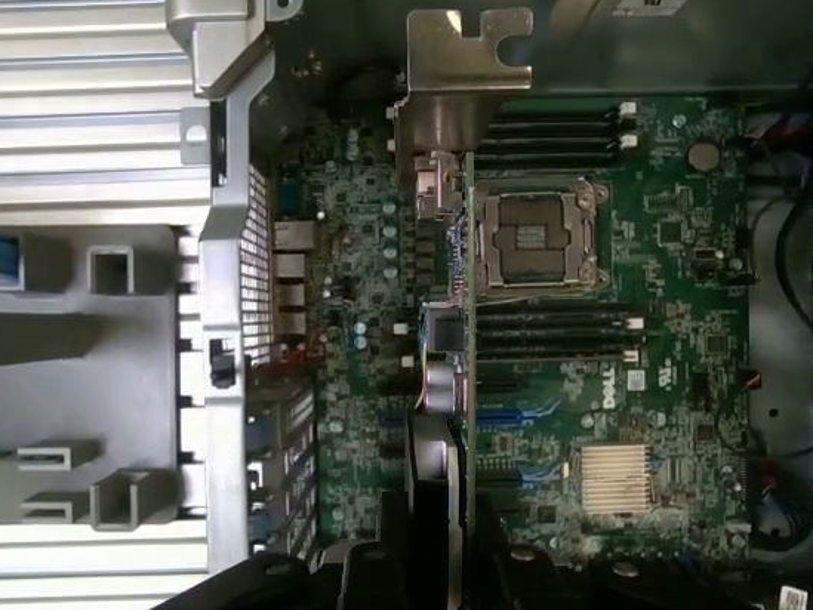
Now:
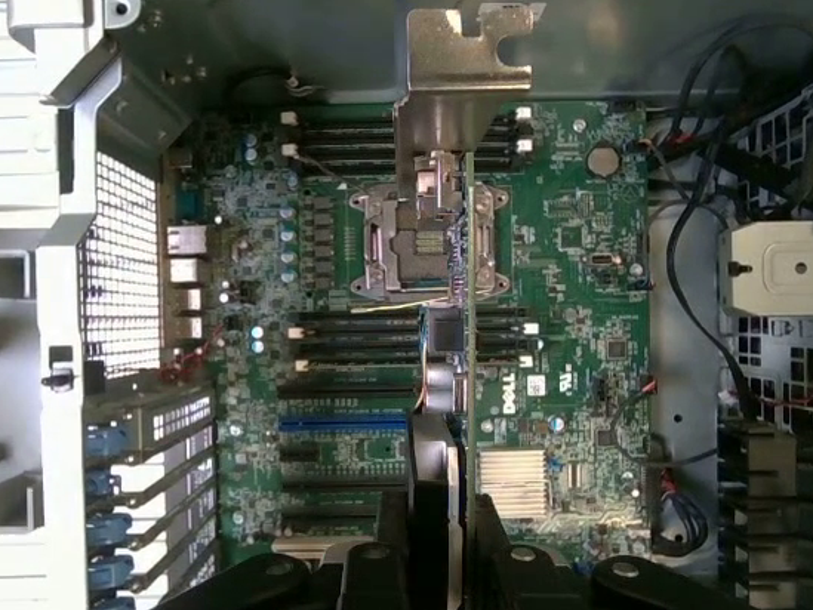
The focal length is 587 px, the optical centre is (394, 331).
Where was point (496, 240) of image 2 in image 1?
[597, 236]
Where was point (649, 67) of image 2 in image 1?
[762, 61]
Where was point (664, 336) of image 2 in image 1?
[762, 331]
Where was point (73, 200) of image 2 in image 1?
[225, 193]
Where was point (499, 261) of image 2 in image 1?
[600, 256]
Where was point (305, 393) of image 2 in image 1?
[406, 389]
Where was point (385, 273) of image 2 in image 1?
[488, 268]
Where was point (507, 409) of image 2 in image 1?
[607, 404]
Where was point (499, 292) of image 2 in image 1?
[599, 287]
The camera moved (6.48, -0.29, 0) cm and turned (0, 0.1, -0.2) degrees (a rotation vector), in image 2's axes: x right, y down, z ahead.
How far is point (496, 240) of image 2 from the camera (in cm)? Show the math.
Match in image 1: (597, 236)
Lens distortion: small
Without the rotation = (597, 236) rotated by (0, -0.1, 0.2) degrees = (596, 237)
Disparity in x = 596 - 496 = 100 px
Pixels from centre = 596 - 394 = 202 px
Depth = (focal length * move right - pixels from centre * move ahead) / disparity = (587 * 6.48 - 202 * 0) / 100 = (3803.76 - 0) / 100 = 3803.76 / 100 = 38.0 cm
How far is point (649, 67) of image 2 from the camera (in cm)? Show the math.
Match in image 1: (762, 61)
Lens distortion: small
Without the rotation = (762, 61) rotated by (0, -0.1, 0.2) degrees = (762, 63)
Disparity in x = 762 - 649 = 113 px
Pixels from centre = 762 - 394 = 368 px
Depth = (focal length * move right - pixels from centre * move ahead) / disparity = (587 * 6.48 - 368 * 0) / 113 = (3803.76 - 0) / 113 = 3803.76 / 113 = 33.7 cm
